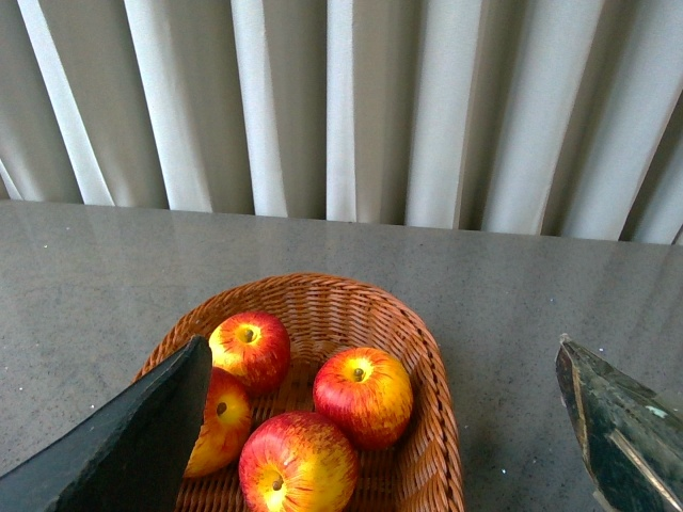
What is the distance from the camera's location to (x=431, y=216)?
2.196ft

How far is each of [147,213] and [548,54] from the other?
645 mm

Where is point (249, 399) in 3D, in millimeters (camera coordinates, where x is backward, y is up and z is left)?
(-328, -107, 70)

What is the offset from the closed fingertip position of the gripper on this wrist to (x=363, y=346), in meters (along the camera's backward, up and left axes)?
(-0.318, -0.062, -0.014)

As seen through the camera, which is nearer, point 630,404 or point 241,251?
point 630,404

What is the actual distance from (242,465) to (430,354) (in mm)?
162

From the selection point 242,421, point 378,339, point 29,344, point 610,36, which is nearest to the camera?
point 242,421

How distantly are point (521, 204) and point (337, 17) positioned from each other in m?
0.369

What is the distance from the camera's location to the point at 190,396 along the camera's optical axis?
0.286 ft

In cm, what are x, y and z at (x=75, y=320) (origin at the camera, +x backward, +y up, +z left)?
(-48.6, -6.8, 30.5)

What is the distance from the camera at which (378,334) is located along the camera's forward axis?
16.00 inches

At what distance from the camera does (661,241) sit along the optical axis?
0.659 metres

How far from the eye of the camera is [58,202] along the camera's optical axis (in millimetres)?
760

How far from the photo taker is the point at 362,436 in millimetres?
288

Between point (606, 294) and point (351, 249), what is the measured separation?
1.121 feet

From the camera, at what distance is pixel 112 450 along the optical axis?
0.209 ft

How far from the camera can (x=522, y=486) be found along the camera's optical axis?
0.323 meters

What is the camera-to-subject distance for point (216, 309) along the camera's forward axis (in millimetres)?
399

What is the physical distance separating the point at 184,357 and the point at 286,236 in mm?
577

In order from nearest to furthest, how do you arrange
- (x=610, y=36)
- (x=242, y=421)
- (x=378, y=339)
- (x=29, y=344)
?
(x=242, y=421)
(x=378, y=339)
(x=29, y=344)
(x=610, y=36)

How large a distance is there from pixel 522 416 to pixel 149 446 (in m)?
0.379

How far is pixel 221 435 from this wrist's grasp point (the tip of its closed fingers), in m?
0.222

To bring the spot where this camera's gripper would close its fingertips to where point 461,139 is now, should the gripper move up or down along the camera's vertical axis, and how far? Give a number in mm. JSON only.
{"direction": "up", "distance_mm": 191}

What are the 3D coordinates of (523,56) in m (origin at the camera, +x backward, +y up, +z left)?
(-0.543, 0.264, -0.235)

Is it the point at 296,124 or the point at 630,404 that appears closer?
the point at 630,404

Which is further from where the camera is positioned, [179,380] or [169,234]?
[169,234]

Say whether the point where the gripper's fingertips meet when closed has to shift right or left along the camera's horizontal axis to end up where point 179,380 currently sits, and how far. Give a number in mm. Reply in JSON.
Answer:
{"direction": "left", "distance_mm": 40}
